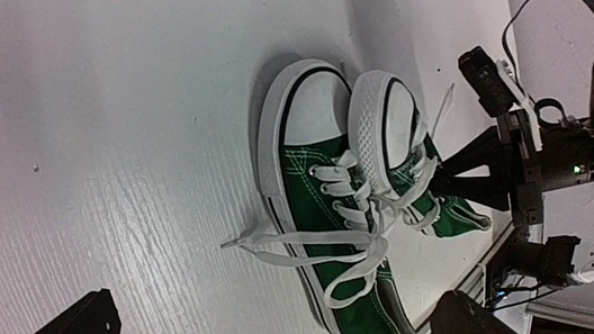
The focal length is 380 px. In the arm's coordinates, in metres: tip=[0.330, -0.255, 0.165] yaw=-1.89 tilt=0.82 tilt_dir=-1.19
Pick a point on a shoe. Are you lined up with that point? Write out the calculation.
Shoe: pixel (330, 232)
Spot straight below the gripper: (117, 213)
Error right in the image: about 0.134 m
Error up in the image: about -0.020 m
Image right, in the arm's axes = (cos(yaw), sin(yaw)) = (cos(-1.89), sin(-1.89)) = (-0.314, -0.949)
Image up, in the arm's axes = (-sin(yaw), cos(yaw)) = (0.949, -0.314)
Move = error right * image right + error up * image up = 0.134 * (-0.314, -0.949) + (-0.020) * (0.949, -0.314) = (-0.061, -0.121) m
Target = tip + move = (0.330, -0.255) + (-0.061, -0.121) = (0.269, -0.376) m
Length of the move = sqrt((-0.061)^2 + (-0.121)^2) = 0.136 m
Lined up (within 0.02 m)? 0.136 >= 0.02, so no
